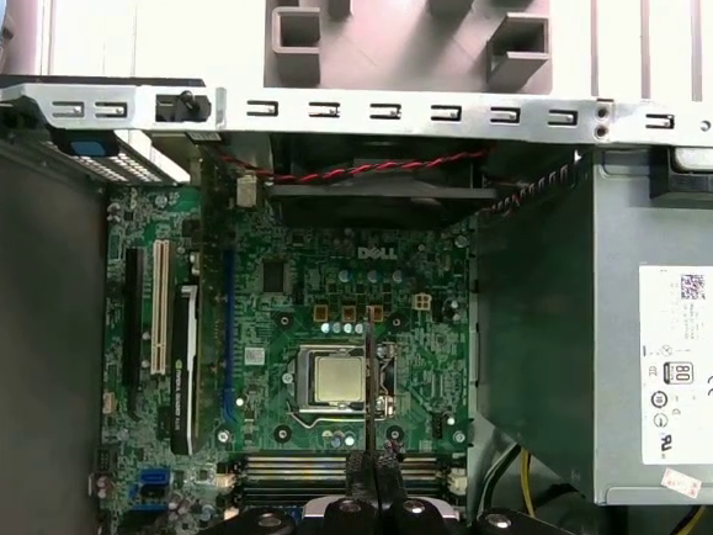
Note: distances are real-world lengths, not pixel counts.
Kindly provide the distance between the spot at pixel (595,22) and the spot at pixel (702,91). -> Roughly 9.5 cm.
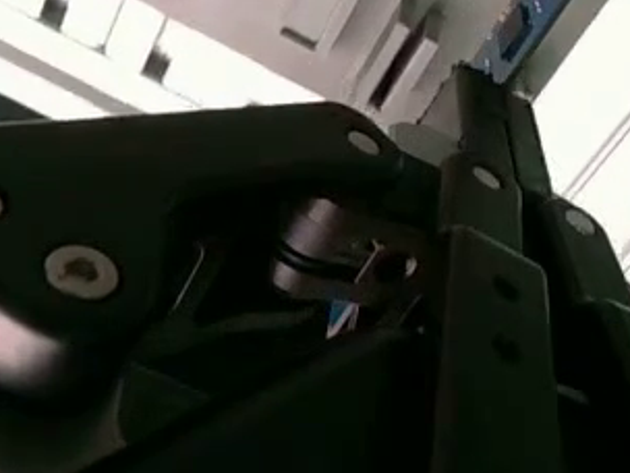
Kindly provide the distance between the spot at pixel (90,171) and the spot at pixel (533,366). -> Roughly 5.1 cm.
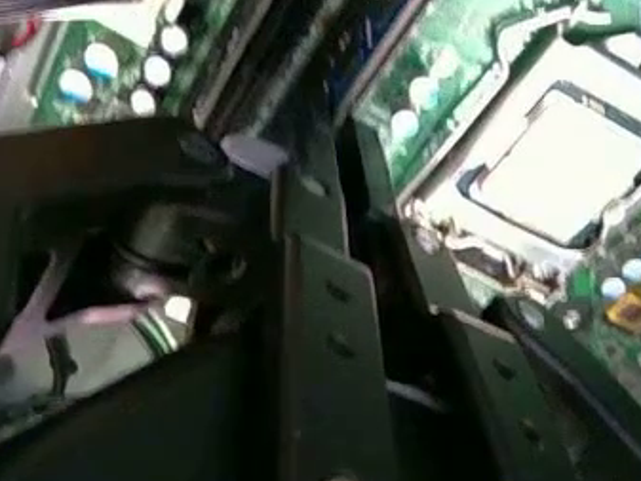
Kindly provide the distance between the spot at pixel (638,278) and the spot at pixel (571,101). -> Roughly 5.5 cm.
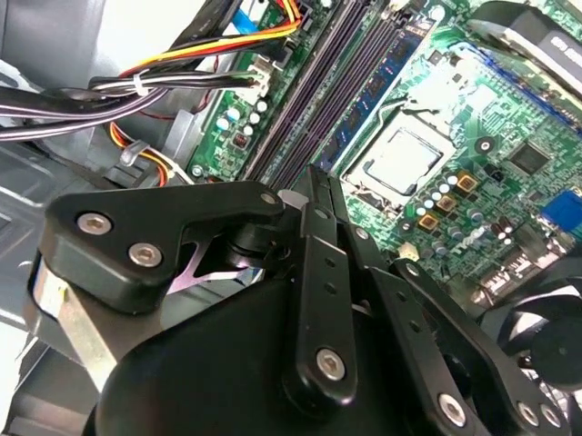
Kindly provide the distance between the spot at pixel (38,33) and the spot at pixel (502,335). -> Roughly 35.3 cm.
